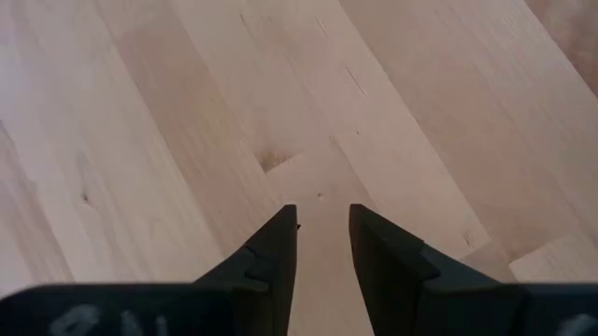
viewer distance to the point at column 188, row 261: 0.187 metres
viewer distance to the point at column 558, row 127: 0.178 metres
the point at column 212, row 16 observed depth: 0.201 metres
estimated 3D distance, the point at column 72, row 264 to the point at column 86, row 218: 0.030 metres
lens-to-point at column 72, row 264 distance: 0.193 metres
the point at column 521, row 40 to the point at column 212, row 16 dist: 0.197 metres
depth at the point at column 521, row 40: 0.184 metres
